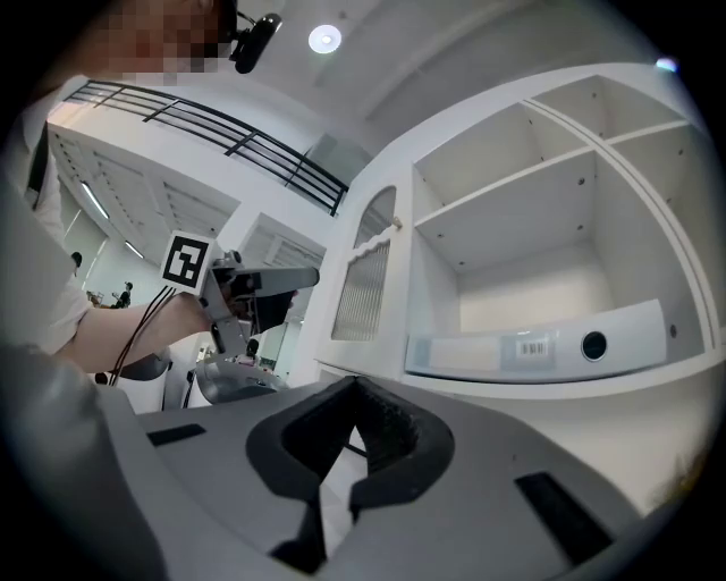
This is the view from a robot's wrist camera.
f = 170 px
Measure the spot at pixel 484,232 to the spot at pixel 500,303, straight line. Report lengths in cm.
18.6 cm.
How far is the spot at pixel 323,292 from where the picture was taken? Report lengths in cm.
134.8 cm.
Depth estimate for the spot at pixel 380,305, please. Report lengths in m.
0.348 m.
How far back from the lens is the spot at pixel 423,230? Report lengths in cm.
36.7 cm.
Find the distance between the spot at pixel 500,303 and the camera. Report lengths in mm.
365 mm.
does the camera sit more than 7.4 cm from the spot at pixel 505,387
Yes.
